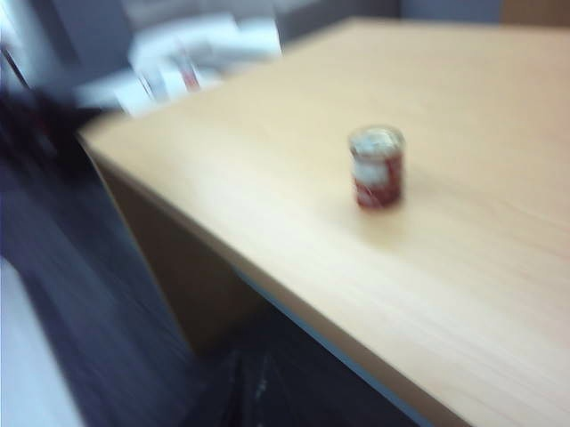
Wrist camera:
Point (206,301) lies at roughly 52.5 inches from the camera.
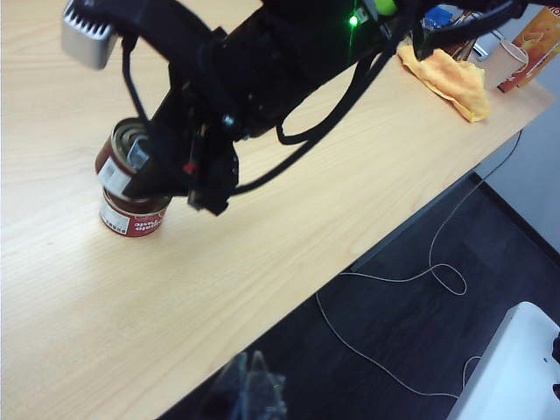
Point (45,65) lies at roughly 16.7 inches from the camera.
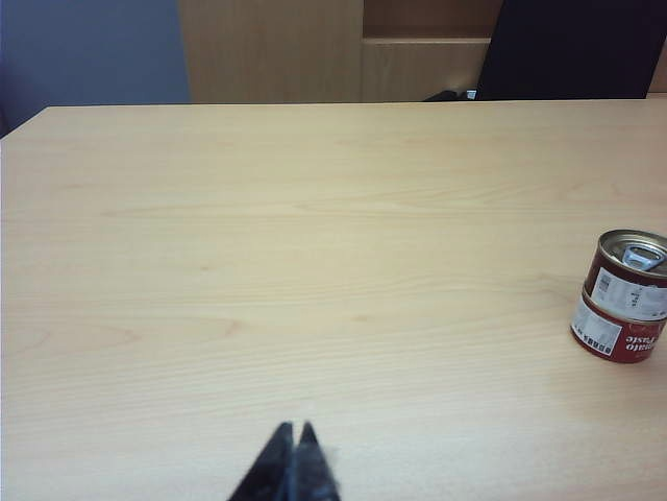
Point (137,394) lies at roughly 11.5 inches from the camera.
